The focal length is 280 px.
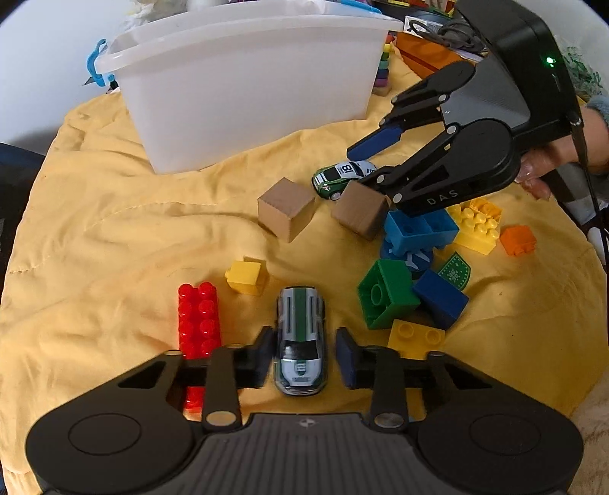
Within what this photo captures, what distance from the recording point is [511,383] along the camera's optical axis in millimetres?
138

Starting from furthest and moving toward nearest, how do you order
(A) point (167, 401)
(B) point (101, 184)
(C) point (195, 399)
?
(B) point (101, 184), (C) point (195, 399), (A) point (167, 401)

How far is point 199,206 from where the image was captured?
0.675ft

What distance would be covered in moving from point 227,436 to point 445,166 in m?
0.160

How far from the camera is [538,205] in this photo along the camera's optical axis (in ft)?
0.758

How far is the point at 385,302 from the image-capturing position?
0.149m

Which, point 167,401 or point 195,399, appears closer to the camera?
point 167,401

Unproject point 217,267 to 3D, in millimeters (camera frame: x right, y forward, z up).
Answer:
(-57, 181, 2)

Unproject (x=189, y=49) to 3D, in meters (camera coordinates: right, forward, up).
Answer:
(-0.077, 0.136, 0.149)

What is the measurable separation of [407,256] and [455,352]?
7.0cm

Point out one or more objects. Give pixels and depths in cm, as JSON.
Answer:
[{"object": "red brick", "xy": [198, 320], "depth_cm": 14.4}, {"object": "silver-and-green toy SUV", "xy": [301, 339], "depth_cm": 14.1}, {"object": "white plastic bin", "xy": [244, 88], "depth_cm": 18.8}]

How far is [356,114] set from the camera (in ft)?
0.894

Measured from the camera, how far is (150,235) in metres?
0.188

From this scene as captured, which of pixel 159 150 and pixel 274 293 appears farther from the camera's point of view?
pixel 159 150

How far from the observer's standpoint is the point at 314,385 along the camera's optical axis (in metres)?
0.135

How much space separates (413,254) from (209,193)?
0.522 feet

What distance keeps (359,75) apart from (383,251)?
0.182 metres

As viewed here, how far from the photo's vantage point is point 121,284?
16.8cm
